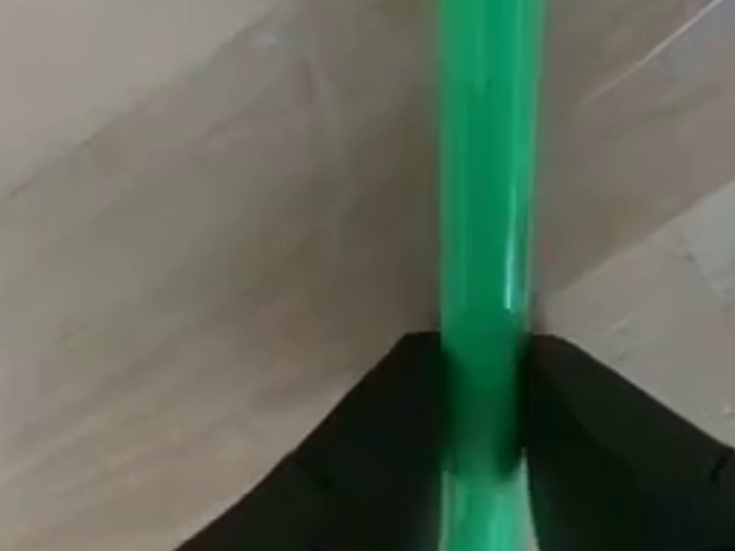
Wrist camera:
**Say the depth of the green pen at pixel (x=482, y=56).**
It's 8.0 cm away.

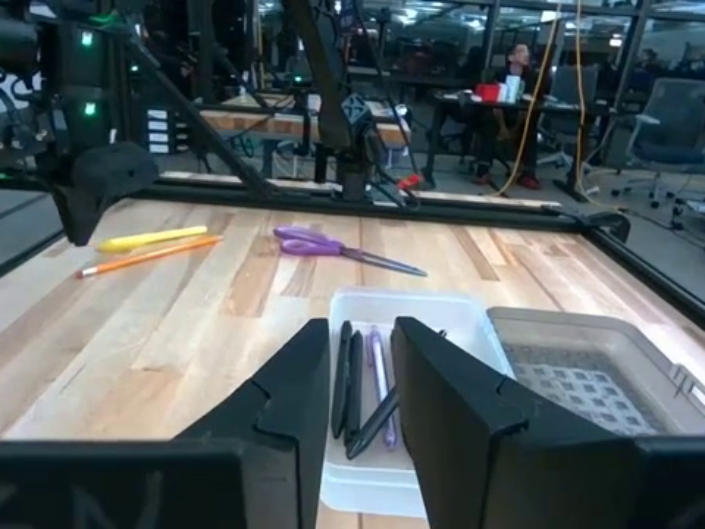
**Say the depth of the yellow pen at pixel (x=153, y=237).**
It's 56.3 cm away.

